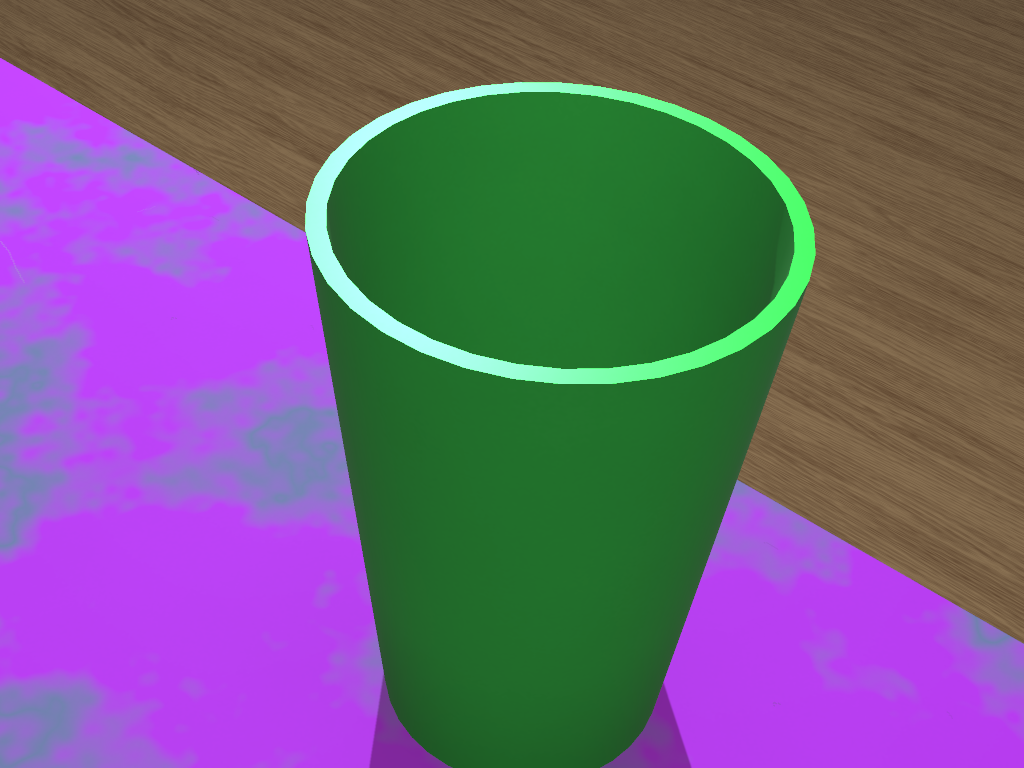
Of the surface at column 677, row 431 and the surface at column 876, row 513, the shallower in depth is the surface at column 677, row 431.
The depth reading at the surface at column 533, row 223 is 271 mm.
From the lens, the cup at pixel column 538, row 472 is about 218 mm away.
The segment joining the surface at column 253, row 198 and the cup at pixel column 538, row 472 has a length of 1568 mm.
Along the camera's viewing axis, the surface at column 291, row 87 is 1918 mm out.
